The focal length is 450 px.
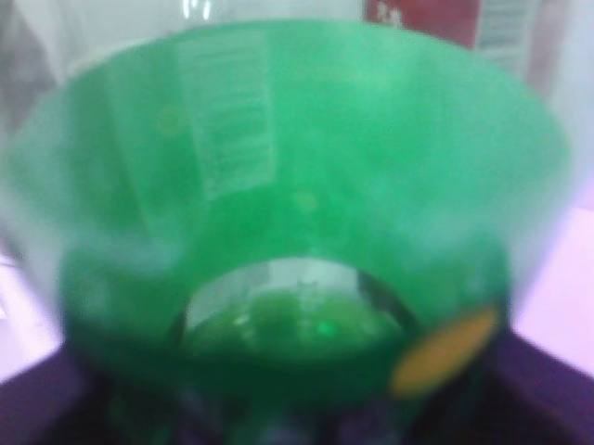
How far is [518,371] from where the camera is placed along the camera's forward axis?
0.072 metres

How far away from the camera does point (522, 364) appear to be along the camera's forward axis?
0.240 feet

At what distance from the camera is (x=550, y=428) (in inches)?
2.18

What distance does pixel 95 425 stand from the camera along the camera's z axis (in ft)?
0.193

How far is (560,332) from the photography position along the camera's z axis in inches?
7.27

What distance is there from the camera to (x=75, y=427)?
0.191ft

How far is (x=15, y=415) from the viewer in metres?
0.061

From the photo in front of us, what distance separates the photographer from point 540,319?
0.190 m

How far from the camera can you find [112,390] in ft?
0.224
